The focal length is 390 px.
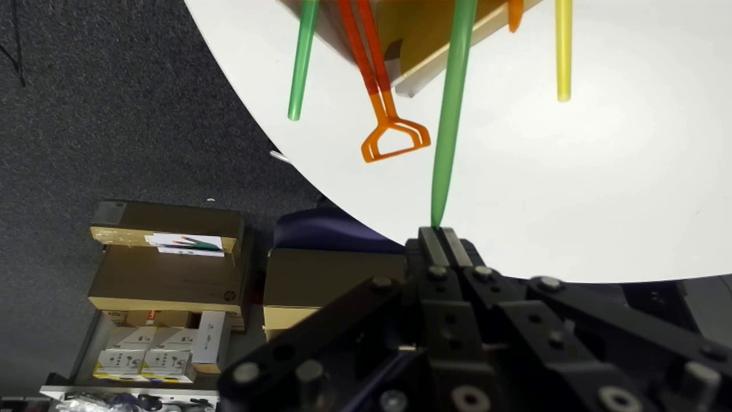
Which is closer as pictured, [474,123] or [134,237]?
[474,123]

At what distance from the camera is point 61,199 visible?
1.72m

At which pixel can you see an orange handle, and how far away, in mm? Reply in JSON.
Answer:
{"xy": [394, 122], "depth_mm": 248}

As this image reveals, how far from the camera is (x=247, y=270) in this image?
1829 millimetres

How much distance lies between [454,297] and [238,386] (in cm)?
6.1

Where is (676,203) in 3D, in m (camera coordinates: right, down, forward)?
(0.414, -0.003, 0.512)

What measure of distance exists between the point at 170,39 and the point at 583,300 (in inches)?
49.56

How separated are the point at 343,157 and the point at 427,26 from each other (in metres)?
0.21

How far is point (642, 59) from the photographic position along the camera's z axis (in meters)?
0.34

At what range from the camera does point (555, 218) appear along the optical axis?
0.54 meters

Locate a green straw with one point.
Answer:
(452,114)

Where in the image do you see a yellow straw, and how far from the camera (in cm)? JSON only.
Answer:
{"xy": [564, 54], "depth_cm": 33.0}

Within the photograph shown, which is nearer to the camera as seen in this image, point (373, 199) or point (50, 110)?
point (373, 199)

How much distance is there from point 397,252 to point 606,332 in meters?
0.90

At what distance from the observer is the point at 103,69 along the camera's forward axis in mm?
1183

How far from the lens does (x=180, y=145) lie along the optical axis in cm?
145.1

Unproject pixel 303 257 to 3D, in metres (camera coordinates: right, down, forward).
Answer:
(-0.140, 0.128, 0.964)

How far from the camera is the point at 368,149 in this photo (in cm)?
25.8

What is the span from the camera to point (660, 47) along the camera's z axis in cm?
32.7

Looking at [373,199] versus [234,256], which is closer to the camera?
[373,199]
